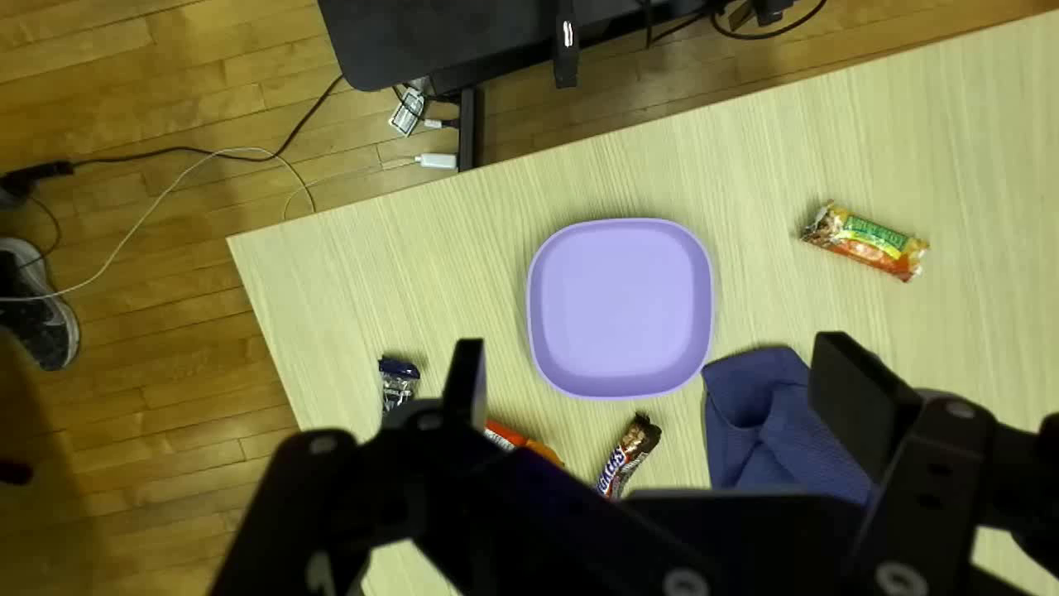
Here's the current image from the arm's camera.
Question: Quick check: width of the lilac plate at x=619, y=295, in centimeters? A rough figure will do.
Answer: Something like 18 cm.

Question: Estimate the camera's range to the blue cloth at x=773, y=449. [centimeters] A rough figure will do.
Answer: The camera is 62 cm from the blue cloth at x=773, y=449.

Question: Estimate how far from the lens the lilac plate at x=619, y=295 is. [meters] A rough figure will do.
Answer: It's about 0.62 m away.

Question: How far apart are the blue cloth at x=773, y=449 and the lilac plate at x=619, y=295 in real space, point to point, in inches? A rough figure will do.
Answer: It comes to 9 in.

